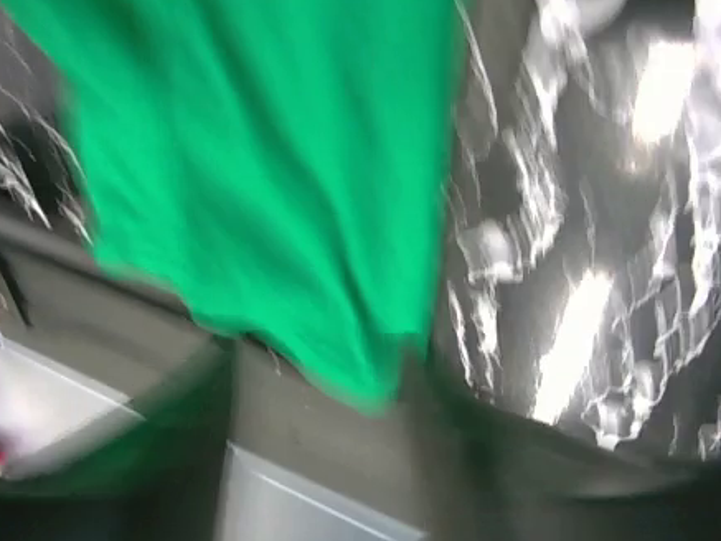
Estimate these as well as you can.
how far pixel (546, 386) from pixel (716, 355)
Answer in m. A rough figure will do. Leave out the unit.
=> 0.07
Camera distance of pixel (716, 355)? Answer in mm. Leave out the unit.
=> 237
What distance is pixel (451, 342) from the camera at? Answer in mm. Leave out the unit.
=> 293
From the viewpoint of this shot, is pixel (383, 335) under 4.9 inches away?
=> no
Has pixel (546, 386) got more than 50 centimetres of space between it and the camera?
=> no
